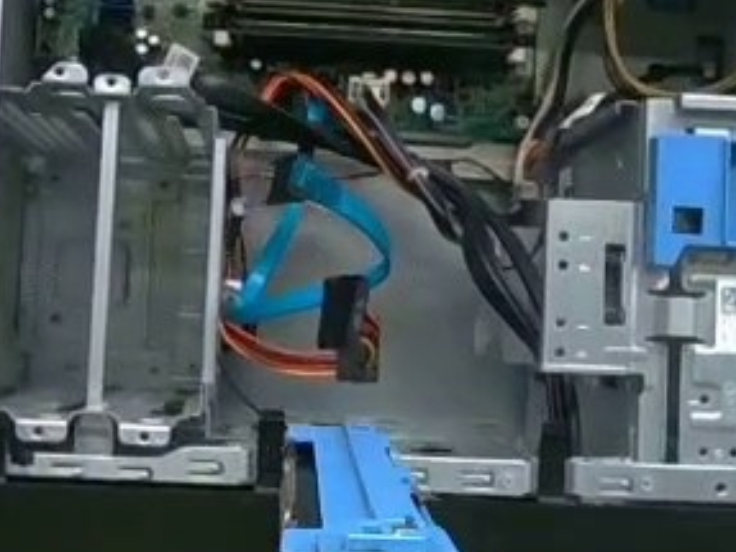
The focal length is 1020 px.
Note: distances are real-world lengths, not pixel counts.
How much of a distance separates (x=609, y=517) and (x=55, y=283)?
11.28 inches

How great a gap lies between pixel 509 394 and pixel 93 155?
0.776 ft

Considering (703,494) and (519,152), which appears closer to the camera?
(703,494)

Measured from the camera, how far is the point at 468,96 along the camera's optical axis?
1.643 feet

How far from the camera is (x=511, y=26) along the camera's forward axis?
19.53 inches

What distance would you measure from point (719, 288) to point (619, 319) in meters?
0.04

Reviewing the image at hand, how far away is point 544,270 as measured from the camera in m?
0.36

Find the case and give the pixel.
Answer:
(437, 109)

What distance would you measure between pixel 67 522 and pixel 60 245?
20.1 cm

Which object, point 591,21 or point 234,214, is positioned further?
point 591,21

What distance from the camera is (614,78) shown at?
0.49 meters

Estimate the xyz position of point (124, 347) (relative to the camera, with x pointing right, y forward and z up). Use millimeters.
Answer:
(-120, 493, -35)

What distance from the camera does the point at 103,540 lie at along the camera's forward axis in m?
0.32

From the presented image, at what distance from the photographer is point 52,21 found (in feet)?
1.56

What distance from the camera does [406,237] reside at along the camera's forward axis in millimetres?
513

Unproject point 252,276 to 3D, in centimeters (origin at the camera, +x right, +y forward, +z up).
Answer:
(-5.0, 43.7, 0.0)

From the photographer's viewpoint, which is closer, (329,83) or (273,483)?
(273,483)

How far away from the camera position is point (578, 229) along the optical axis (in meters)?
0.36

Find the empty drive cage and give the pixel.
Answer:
[116, 291]
